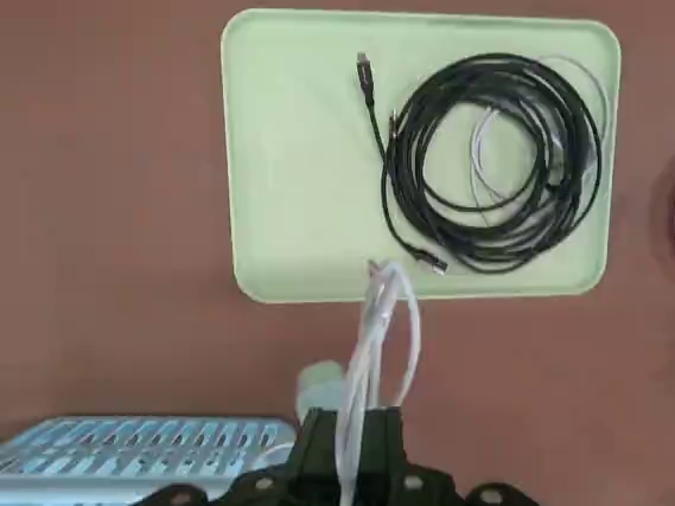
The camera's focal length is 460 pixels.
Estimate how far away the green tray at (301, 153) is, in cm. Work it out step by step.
Physical size ≈ 37.9 cm
Edges: (228, 155), (612, 155)
Size in the image = 612 − 228 = 384 px
Depth = focal length × physical size / size in the image = 460 × 37.9 / 384 = 45.4 cm
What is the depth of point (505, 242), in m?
0.463
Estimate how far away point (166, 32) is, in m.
0.404
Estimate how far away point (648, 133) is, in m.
0.470
